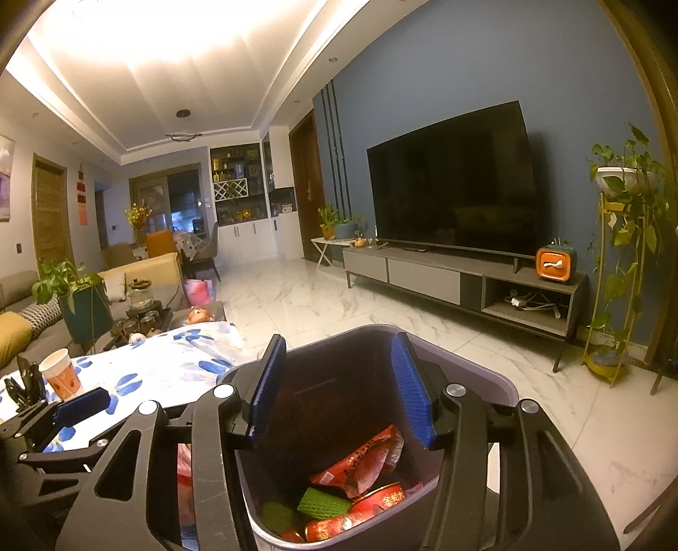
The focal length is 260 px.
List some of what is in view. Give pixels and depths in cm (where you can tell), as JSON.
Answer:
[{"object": "dark television", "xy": [453, 195], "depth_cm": 147.6}, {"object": "green foam net", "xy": [323, 502]}]

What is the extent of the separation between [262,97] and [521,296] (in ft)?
13.152

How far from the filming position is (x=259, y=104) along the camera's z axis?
10.988 ft

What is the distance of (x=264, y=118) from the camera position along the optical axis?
3.883m

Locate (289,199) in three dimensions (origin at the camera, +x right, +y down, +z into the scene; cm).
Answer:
(-87.6, -142.1, 457.6)

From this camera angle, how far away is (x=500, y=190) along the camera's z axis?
1166 millimetres

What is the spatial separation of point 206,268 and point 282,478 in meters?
3.817

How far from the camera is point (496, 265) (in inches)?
48.73

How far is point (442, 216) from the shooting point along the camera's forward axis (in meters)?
1.605

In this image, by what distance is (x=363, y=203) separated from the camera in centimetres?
269.0

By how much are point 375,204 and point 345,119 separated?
3.925 ft

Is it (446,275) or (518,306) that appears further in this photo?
(446,275)

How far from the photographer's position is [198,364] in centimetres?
34.3

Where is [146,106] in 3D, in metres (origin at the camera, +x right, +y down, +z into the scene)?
(-2.549, -2.288, 2.206)

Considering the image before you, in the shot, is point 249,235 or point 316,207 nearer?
point 316,207

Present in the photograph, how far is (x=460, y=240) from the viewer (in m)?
1.525

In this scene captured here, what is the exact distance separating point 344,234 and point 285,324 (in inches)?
47.60

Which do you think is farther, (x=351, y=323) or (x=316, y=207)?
(x=316, y=207)
